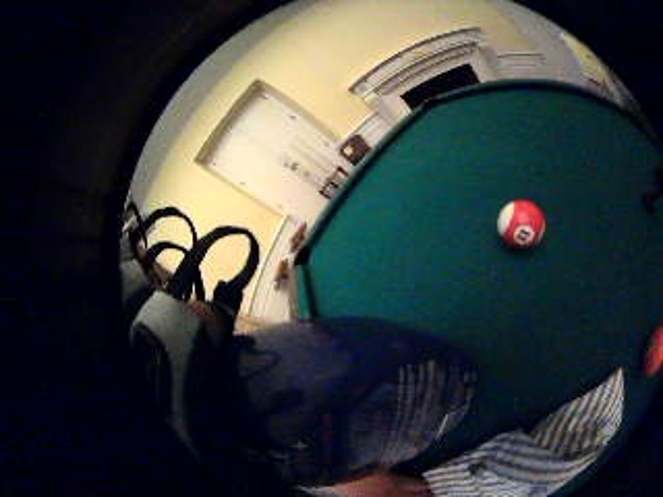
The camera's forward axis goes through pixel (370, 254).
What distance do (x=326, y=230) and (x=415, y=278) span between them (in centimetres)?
58.3

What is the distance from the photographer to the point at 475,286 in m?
0.18

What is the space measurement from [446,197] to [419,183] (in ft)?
0.38

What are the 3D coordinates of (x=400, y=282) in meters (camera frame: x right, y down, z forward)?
(0.054, 0.052, 0.284)

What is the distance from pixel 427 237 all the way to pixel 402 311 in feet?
0.47

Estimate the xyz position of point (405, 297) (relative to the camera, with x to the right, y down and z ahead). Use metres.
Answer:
(0.058, 0.074, 0.262)

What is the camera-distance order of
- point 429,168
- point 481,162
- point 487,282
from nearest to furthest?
point 487,282
point 481,162
point 429,168

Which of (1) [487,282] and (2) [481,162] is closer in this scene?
(1) [487,282]

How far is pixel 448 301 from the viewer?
0.670 ft

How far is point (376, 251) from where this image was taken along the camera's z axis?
1.247 feet

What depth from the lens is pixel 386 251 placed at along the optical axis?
35.3 cm

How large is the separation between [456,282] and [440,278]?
28 mm

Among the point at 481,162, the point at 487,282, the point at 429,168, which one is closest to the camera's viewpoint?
the point at 487,282

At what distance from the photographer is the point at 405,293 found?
266 millimetres

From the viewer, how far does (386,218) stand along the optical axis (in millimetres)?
416

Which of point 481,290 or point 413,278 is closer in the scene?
point 481,290

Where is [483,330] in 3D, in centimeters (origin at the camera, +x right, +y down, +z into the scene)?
(13.7, 9.3, 15.2)

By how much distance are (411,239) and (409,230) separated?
2.5cm

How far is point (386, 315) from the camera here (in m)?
0.27

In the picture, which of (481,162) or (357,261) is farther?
(357,261)

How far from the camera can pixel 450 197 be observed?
0.928ft

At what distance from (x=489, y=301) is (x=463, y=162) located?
0.30 metres

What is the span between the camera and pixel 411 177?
422 millimetres
